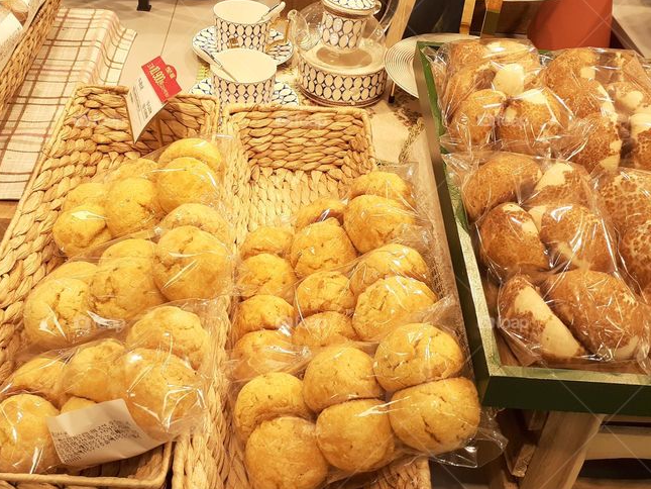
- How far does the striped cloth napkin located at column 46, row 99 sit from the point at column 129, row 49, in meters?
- 0.207 meters
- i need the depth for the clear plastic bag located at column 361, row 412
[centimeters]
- 87.0 centimeters
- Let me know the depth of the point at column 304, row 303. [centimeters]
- 99.2 centimeters
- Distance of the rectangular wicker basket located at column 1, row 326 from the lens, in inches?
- 39.3 inches
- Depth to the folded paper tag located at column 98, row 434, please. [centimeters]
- 88.1 centimeters
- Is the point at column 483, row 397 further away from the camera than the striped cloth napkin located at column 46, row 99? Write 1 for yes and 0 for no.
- 0
